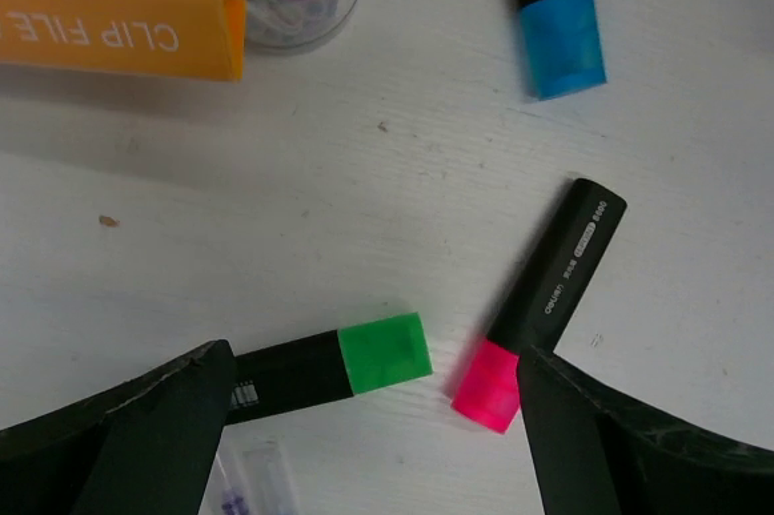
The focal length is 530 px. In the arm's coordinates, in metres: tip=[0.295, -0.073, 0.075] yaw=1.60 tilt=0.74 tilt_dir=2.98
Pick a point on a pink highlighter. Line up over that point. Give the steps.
Pink highlighter: at (542, 312)
Where the gripper would land: (354, 314)
Gap right in the picture ≈ 0.071 m
Gap up in the picture ≈ 0.002 m
Picture right, in the arm's axes = (cos(yaw), sin(yaw)) = (cos(1.60), sin(1.60)) = (-0.029, 1.000)
Picture up, in the arm's axes = (-sin(yaw), cos(yaw)) = (-1.000, -0.029)
Move = gap right · picture right + gap up · picture up = 0.071 · (-0.029, 1.000) + 0.002 · (-1.000, -0.029) = (-0.004, 0.071) m
New position = tip + move = (0.295, -0.073) + (-0.004, 0.071) = (0.291, -0.002) m
Distance to move = √((-0.004)² + 0.071²) = 0.071 m
Lined up to begin with (within 0.02 m)? 0.071 ≥ 0.02, so no
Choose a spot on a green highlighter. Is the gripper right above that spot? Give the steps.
Green highlighter: at (329, 365)
Where the gripper would land: (354, 314)
Gap right in the picture ≈ -0.011 m
Gap up in the picture ≈ -0.017 m
Picture right, in the arm's axes = (cos(yaw), sin(yaw)) = (cos(1.60), sin(1.60)) = (-0.029, 1.000)
Picture up, in the arm's axes = (-sin(yaw), cos(yaw)) = (-1.000, -0.029)
Move = gap right · picture right + gap up · picture up = -0.011 · (-0.029, 1.000) + (-0.017) · (-1.000, -0.029) = (0.017, -0.011) m
New position = tip + move = (0.295, -0.073) + (0.017, -0.011) = (0.312, -0.084) m
Distance to move = √(0.017² + (-0.011)²) = 0.02025 m
Lined up (within 0.02 m)? 0.02025 ≥ 0.02, so no
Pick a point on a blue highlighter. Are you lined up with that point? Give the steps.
Blue highlighter: at (560, 39)
Where the gripper would land: (354, 314)
Gap right in the picture ≈ 0.071 m
Gap up in the picture ≈ 0.099 m
Picture right, in the arm's axes = (cos(yaw), sin(yaw)) = (cos(1.60), sin(1.60)) = (-0.029, 1.000)
Picture up, in the arm's axes = (-sin(yaw), cos(yaw)) = (-1.000, -0.029)
Move = gap right · picture right + gap up · picture up = 0.071 · (-0.029, 1.000) + 0.099 · (-1.000, -0.029) = (-0.101, 0.068) m
New position = tip + move = (0.295, -0.073) + (-0.101, 0.068) = (0.194, -0.005) m
Distance to move = √((-0.101)² + 0.068²) = 0.122 m
Lined up (within 0.02 m)? 0.122 ≥ 0.02, so no
